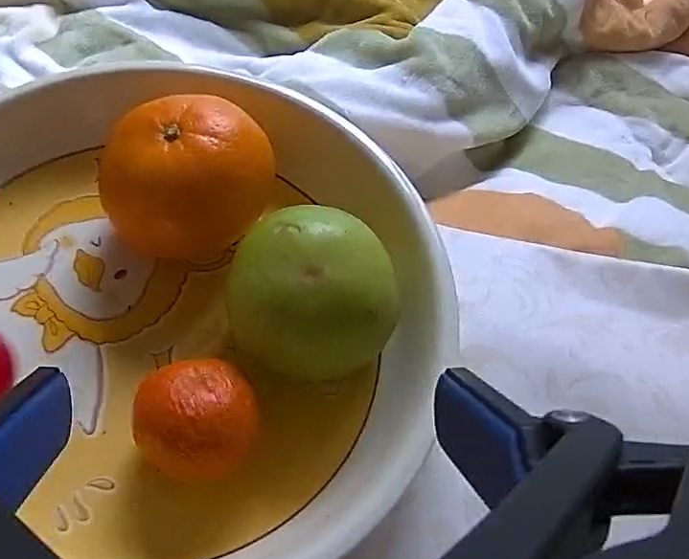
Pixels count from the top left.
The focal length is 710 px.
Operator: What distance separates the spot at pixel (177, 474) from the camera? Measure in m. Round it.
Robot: About 0.18 m
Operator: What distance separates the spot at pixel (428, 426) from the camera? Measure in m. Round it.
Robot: About 0.19 m
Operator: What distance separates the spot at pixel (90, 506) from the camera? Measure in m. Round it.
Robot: About 0.19 m
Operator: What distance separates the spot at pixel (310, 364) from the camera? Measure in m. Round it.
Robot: About 0.20 m
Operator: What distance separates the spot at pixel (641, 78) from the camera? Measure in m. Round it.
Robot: About 0.64 m
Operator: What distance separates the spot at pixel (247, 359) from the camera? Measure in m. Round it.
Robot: About 0.22 m
